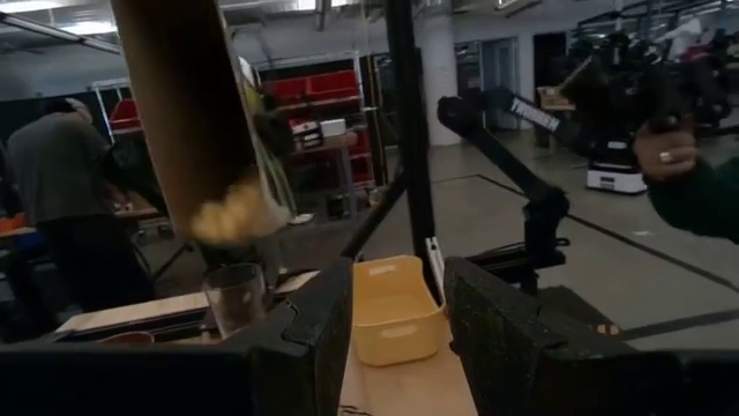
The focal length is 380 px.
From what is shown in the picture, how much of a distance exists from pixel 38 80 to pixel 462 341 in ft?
20.010

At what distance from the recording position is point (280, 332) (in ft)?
0.208

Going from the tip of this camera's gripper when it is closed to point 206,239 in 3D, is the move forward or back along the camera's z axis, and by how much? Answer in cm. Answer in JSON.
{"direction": "forward", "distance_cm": 12.4}

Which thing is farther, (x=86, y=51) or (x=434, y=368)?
(x=86, y=51)

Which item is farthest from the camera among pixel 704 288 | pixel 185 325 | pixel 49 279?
pixel 49 279

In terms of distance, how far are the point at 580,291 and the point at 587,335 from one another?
274.5cm

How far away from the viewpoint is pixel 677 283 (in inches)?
93.51

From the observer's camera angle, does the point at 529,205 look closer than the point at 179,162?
No

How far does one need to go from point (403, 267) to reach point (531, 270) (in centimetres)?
27.3

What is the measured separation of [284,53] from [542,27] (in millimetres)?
3451

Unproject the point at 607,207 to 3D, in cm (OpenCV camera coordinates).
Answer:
(241.1, -4.7, 379.1)

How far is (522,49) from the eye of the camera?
507.2 cm

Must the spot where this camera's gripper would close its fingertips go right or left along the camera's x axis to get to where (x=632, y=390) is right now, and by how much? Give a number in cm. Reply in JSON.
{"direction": "right", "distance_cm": 1.9}

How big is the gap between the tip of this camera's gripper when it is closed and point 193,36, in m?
0.236

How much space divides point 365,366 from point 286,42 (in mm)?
5094

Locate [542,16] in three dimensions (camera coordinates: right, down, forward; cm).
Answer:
(226.9, -259.9, 494.0)

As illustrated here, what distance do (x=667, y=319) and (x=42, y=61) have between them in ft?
21.215

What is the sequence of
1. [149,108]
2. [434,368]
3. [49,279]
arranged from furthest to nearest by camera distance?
[49,279], [434,368], [149,108]

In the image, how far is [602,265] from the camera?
8.948ft

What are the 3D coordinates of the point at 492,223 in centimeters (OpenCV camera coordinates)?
(113.1, 10.9, 350.5)

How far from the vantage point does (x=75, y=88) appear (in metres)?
4.492

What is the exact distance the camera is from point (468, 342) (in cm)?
8.8

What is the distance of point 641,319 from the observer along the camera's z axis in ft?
6.812

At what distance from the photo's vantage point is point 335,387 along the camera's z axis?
0.080 m

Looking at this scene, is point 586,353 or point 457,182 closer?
point 586,353

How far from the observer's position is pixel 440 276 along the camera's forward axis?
67.3 centimetres

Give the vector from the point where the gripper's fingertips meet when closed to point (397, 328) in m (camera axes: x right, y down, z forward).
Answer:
(0.026, 0.143, 0.410)
